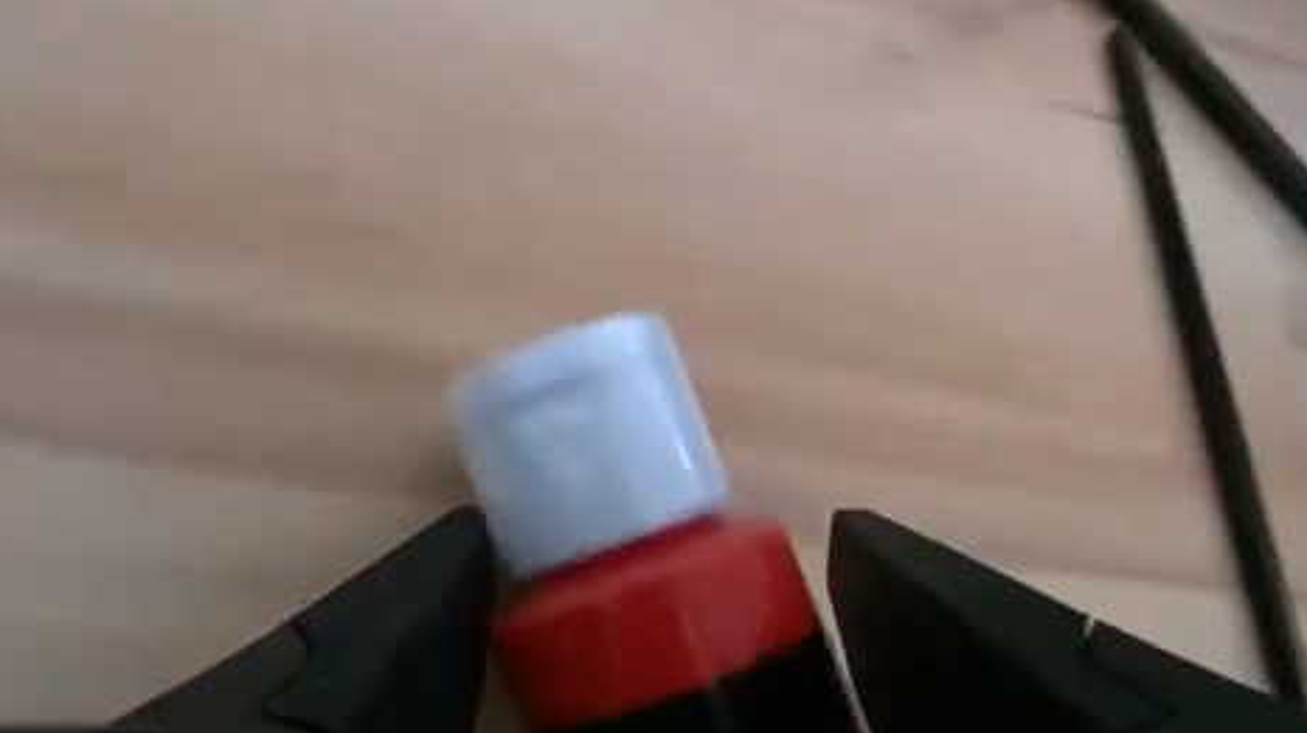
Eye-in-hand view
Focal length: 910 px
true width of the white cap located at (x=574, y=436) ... 2.7 centimetres
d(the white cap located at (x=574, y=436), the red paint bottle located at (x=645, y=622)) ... 2.0 centimetres
